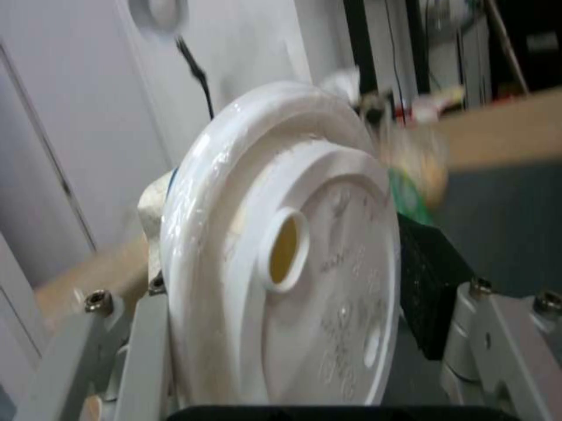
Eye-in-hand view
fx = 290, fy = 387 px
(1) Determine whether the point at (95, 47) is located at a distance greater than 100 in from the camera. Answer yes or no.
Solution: No.
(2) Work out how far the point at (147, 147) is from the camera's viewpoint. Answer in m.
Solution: 1.385 m.
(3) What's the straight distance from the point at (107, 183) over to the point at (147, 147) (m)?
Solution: 0.222 m.
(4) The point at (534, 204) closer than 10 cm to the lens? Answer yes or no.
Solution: No.
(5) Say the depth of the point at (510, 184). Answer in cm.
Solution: 31.1 cm.
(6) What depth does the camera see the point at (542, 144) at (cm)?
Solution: 35.7 cm.
